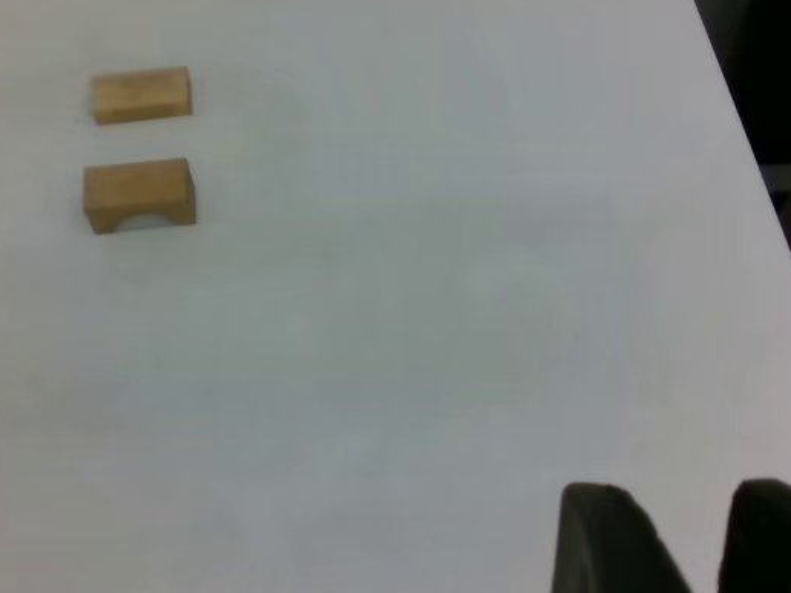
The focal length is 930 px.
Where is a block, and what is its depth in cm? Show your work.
Position in the image: (149, 187)
Edges: (85, 201), (193, 191)
Size in pixels = sqrt((193 - 85)^2 + (201 - 191)^2) = 108 px
Actual size ≈ 6.3 cm
Distance from the camera = focal length * actual size / size in pixels = 930 * 6.3 / 108 = 54.2 cm
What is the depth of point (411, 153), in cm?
59.0
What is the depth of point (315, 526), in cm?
47.2
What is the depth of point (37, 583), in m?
0.46
